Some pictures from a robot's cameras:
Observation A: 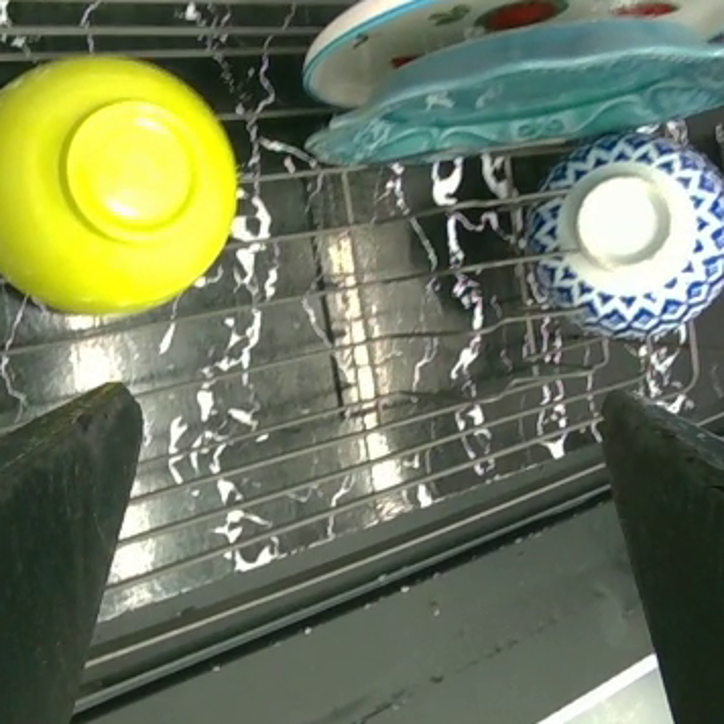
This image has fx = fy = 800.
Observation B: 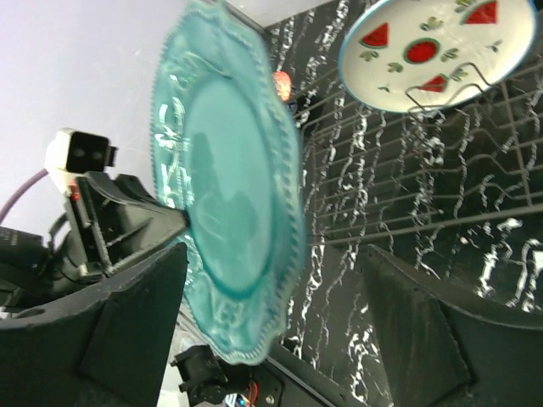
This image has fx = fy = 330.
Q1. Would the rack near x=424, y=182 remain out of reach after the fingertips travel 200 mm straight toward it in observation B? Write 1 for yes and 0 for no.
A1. 1

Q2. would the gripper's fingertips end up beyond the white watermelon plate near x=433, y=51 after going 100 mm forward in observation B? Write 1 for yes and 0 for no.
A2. 0

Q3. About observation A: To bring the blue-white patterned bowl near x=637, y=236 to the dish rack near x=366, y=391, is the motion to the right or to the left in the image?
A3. left

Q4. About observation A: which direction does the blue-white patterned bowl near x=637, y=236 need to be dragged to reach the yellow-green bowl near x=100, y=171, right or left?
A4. left

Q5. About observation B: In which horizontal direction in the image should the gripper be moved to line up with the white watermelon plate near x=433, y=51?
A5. right

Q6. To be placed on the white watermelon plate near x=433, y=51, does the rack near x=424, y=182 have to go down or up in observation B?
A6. up

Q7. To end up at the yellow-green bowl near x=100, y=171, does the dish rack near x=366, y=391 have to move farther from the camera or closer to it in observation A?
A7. closer

